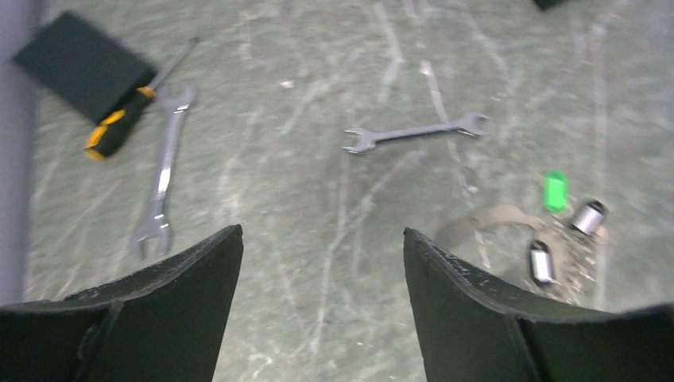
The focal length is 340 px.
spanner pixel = (415,132)
